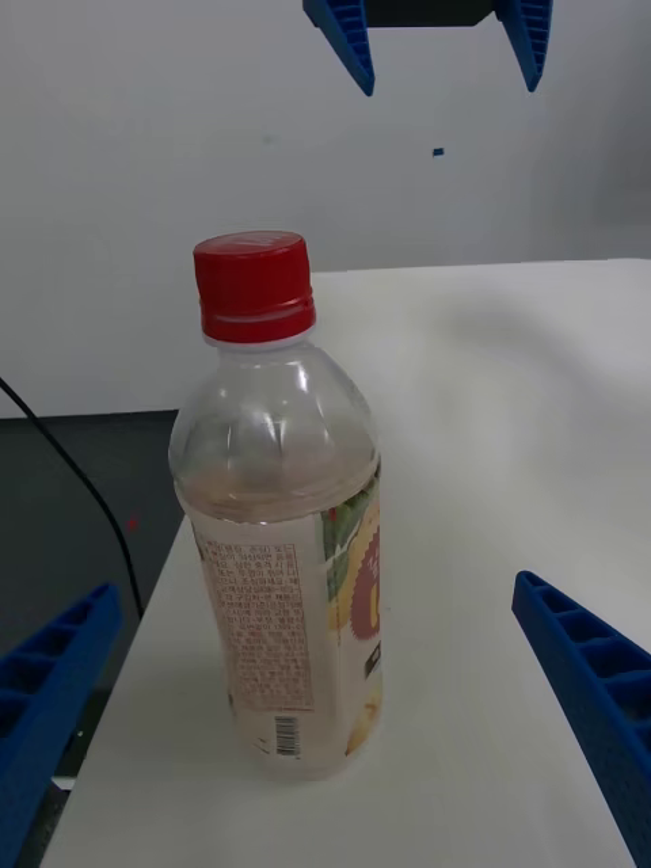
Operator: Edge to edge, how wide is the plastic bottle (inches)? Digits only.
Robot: 2.3
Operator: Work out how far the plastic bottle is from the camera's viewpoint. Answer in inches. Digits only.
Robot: 5.8
